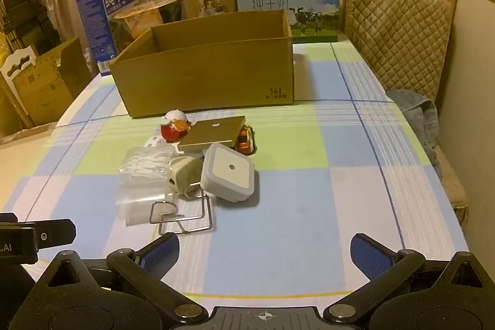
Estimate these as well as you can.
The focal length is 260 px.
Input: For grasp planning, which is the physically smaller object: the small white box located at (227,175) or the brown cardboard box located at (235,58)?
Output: small white box
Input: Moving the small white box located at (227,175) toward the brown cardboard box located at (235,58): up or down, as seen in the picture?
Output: up
